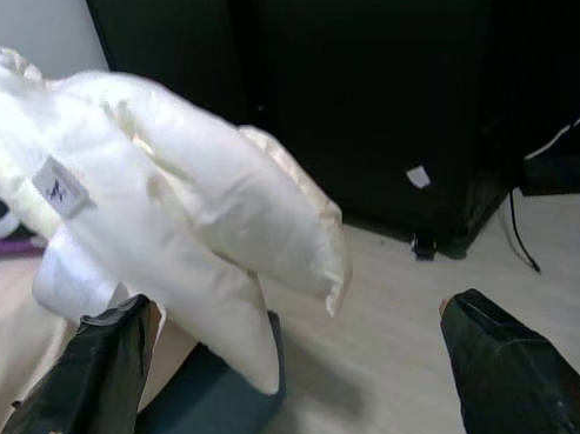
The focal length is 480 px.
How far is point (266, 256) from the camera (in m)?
0.442
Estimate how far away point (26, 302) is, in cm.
36.7
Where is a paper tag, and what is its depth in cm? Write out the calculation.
Position in the image: (59, 187)
Edges: (41, 168), (78, 208)
Span in the image = sqrt((78 - 41)^2 + (208 - 168)^2) = 54 px
Actual span: about 4.1 cm
Distance from the camera = focal length * actual span / span in the image = 480 * 4.1 / 54 = 36.4 cm
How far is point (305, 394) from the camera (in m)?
0.787
